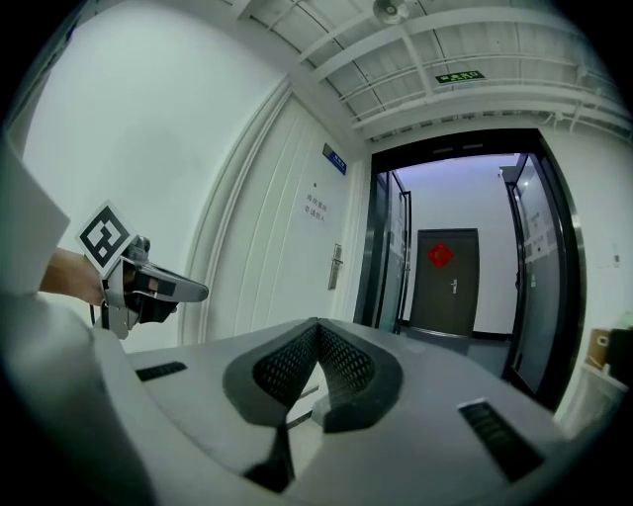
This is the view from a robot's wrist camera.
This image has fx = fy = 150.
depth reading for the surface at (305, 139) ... 0.86 m
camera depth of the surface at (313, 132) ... 0.91 m
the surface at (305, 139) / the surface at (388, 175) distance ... 1.12 m
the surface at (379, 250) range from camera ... 1.39 m
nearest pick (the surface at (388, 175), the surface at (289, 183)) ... the surface at (289, 183)
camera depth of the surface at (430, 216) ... 3.20 m
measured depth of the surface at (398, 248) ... 1.63 m
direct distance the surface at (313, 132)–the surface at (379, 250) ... 1.16 m
